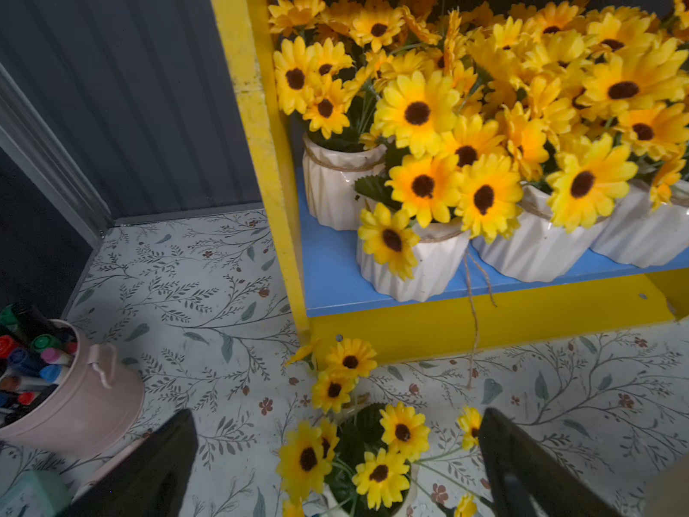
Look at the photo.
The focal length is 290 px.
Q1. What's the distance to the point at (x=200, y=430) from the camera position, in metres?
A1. approximately 0.314 m

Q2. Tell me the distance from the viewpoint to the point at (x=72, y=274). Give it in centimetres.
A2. approximately 47.4 cm

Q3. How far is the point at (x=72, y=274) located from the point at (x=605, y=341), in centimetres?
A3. approximately 80.3 cm

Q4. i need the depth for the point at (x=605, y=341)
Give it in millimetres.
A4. approximately 382 mm

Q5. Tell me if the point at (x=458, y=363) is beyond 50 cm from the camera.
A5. no

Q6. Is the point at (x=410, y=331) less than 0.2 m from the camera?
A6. no

